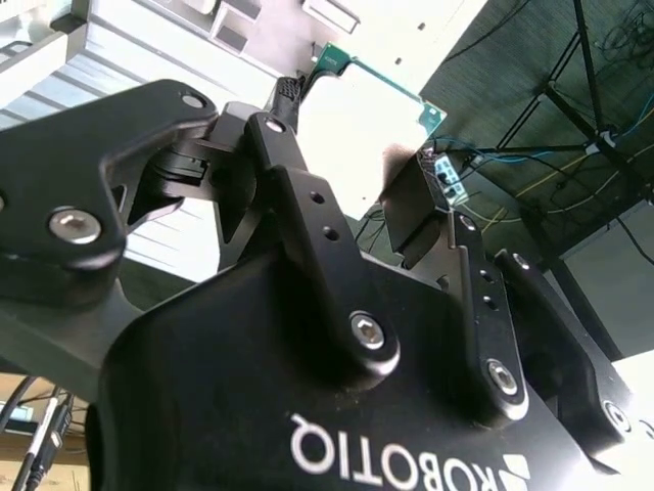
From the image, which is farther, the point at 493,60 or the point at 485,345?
the point at 493,60

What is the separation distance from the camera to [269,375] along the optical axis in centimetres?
6.5

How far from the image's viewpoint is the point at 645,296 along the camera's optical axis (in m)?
1.072

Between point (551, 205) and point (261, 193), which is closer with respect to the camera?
point (261, 193)

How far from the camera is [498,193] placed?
1.473 meters

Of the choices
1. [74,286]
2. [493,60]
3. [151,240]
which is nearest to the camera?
[74,286]

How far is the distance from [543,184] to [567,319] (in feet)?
5.125

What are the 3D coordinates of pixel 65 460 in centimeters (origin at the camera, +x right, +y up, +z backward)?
(-80.6, -67.5, -124.6)

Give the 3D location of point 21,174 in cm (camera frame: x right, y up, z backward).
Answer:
(-5.0, 1.2, -6.6)

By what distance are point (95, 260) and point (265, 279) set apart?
0.030m

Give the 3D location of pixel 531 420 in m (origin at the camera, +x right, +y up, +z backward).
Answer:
(0.044, -0.038, -0.085)

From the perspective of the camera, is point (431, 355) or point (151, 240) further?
point (151, 240)

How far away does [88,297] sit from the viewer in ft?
0.215

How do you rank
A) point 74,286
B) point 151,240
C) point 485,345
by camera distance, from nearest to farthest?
point 74,286 → point 485,345 → point 151,240

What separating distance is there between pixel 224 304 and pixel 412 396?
3.8 centimetres

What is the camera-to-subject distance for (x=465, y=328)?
87mm

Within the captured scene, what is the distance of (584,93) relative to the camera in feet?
4.033

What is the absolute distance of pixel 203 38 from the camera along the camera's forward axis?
0.417m

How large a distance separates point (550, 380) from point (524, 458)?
3.5 cm

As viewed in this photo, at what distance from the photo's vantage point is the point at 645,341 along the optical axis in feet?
3.391

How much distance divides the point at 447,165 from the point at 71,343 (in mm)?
1417

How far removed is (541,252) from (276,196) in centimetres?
154.5

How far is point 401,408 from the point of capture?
7.2cm
